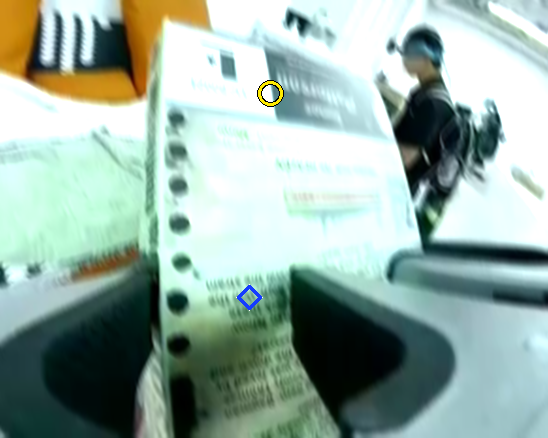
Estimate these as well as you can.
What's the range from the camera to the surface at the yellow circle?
around 11.3cm
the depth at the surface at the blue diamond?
around 11.2cm
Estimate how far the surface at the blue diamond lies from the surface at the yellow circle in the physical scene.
around 8.4cm
